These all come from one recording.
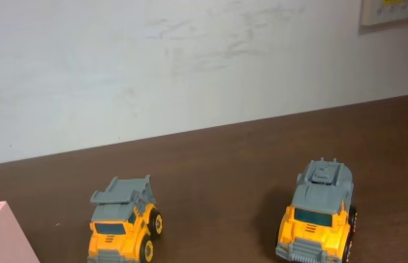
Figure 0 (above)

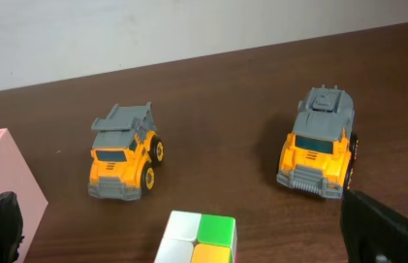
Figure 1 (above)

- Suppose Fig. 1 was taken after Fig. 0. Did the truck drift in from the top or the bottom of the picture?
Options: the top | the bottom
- the bottom
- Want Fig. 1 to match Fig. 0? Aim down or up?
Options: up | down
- up
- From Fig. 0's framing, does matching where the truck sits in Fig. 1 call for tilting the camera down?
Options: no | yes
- yes
